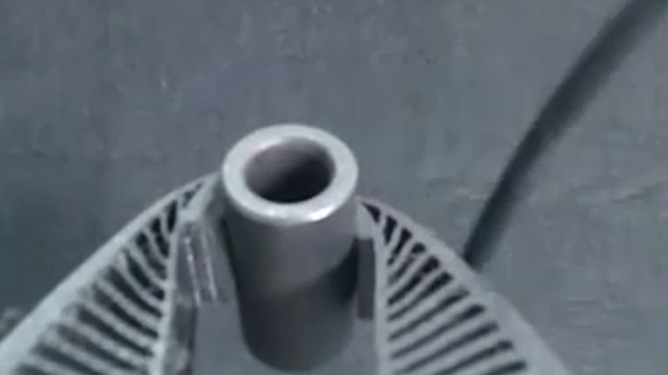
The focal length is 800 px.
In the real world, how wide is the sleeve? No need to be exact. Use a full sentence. The sleeve has a width of 2cm.
